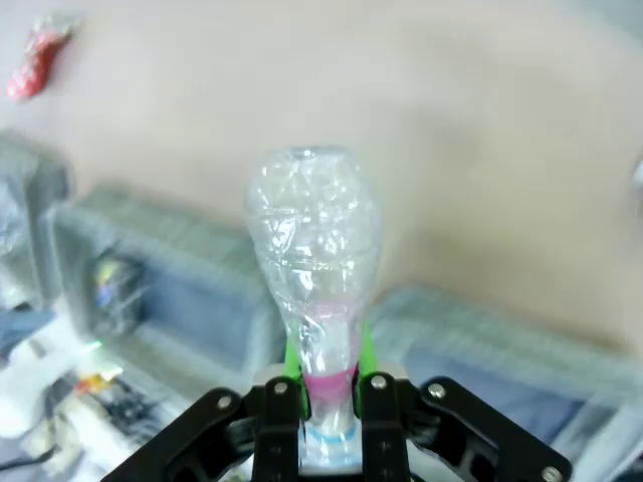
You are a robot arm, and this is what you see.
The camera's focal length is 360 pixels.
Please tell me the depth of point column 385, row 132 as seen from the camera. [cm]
roughly 26.9 centimeters
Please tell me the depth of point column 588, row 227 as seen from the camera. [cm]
roughly 23.7 centimeters
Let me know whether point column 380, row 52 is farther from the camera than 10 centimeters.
yes
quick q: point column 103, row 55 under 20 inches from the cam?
yes
